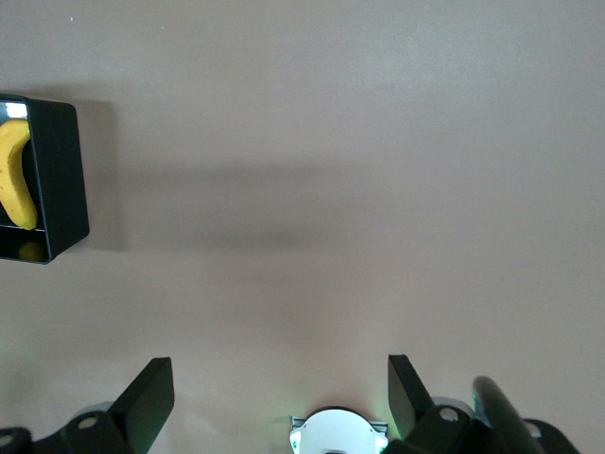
| deeper of pixel 496,220 and pixel 324,323 | Pixel 324,323. |
| lens-to-pixel 79,56 distance | 54.1 cm. |
| depth at pixel 480,295 | 58.6 cm. |
| distance camera to pixel 548,223 | 53.9 cm. |
| pixel 141,31 depth value | 52.1 cm. |
| real distance pixel 513,160 to pixel 324,323 | 39.0 cm. |
